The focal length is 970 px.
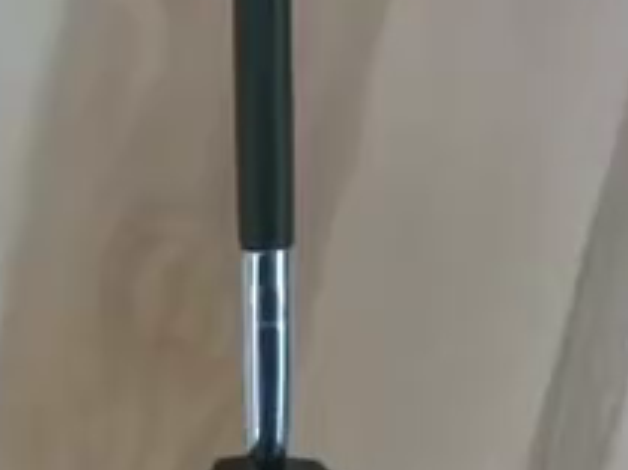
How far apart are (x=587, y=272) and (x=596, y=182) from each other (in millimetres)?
15

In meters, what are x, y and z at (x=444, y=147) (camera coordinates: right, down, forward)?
(0.020, -0.013, 0.158)

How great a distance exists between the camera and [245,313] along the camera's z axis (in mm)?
140

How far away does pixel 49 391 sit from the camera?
5.53 inches

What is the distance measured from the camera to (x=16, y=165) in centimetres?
13.7

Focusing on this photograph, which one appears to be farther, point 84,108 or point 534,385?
point 534,385

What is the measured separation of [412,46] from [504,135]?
21mm

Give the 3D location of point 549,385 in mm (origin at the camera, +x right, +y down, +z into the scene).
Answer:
(40, 26, 168)

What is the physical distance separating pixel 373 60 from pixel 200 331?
4.9cm

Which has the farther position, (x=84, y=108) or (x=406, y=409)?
(x=406, y=409)

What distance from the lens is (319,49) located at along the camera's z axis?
15.0 cm

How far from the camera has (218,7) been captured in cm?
14.5

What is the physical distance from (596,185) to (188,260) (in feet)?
0.229

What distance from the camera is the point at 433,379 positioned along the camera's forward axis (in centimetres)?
16.1

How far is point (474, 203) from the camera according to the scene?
0.161m

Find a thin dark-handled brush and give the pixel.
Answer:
(257, 55)

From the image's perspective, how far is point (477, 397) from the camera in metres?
0.164
